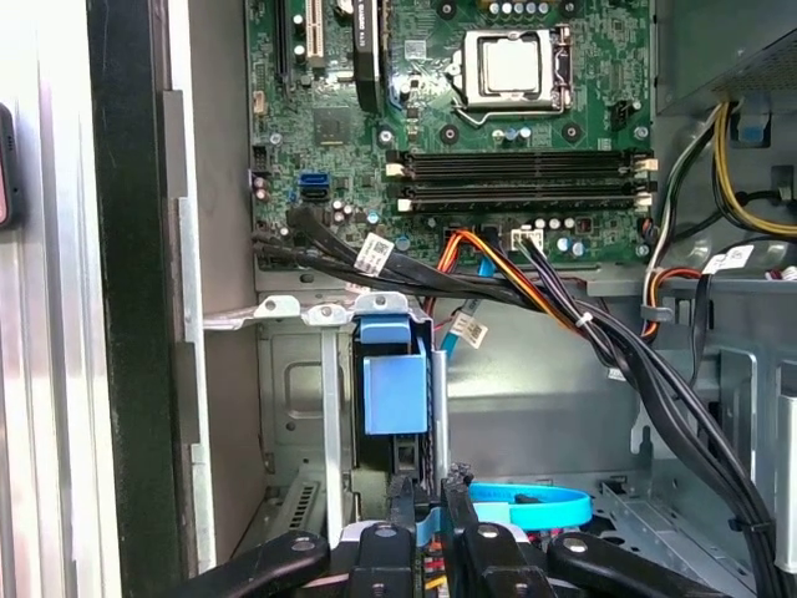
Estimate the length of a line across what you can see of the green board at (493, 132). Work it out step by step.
Physical size ~ 23.7 cm
Opposite edges: (252, 132), (638, 132)
Size in the image = 638 - 252 = 386 px
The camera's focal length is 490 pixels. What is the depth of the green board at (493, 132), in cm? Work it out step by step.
Depth = focal length * physical size / size in the image = 490 * 23.7 / 386 = 30.1 cm
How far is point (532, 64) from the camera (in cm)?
29.6
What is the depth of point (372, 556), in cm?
10.0
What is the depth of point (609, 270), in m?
0.316
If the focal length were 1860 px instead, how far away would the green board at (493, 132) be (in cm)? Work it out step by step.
Depth = focal length * physical size / size in the image = 1860 * 23.7 / 386 = 114.2 cm
